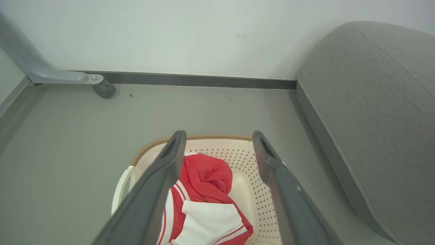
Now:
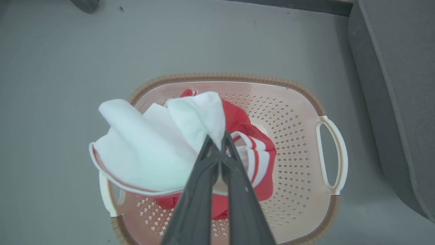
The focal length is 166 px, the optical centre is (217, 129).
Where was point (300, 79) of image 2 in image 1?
[268, 136]
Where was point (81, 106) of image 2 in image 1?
[92, 166]
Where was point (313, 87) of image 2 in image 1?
[280, 141]
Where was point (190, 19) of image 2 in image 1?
[182, 100]
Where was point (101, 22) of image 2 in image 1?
[116, 105]
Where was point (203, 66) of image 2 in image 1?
[192, 131]
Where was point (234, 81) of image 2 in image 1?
[212, 139]
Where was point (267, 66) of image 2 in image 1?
[241, 128]
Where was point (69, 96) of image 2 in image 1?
[83, 159]
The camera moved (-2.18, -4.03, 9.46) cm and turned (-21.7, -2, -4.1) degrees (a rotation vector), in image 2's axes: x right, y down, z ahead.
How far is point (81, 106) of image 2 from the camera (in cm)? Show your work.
Match in image 1: (92, 166)
Lens distortion: too large to triangulate
Depth by eye ≈ 34.6 cm
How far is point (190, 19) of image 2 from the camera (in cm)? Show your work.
Match in image 1: (182, 100)
Lens distortion: small
Without the rotation = (182, 100) rotated by (21.7, 2, 4.1) degrees = (188, 25)
Parallax in y = 25 − 19 = 6 px, too small to triangulate
Depth by eye ≈ 42.6 cm
